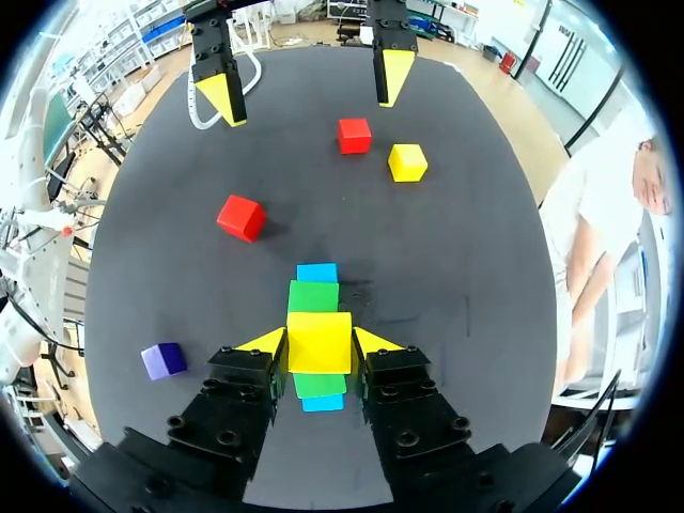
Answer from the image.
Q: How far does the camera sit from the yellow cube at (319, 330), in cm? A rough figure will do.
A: 10 cm
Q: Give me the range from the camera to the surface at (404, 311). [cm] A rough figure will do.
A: 19 cm
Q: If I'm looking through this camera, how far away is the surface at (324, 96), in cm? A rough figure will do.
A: 28 cm
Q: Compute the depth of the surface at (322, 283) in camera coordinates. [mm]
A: 136 mm
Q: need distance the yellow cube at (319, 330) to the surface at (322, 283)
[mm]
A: 41 mm
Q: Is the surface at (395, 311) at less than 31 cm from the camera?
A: Yes
